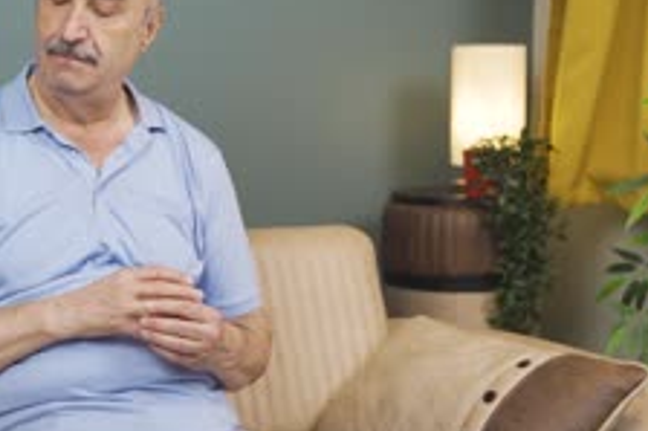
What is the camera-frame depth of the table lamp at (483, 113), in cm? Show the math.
Edge pixels: (466, 43), (466, 169)
Real size across the line of sight ≈ 26.7 cm
Apparent size = 169 - 43 = 126 px
Focal length ≈ 1470 px
Depth = focal length * real size / apparent size = 1470 * 26.7 / 126 = 311.5 cm
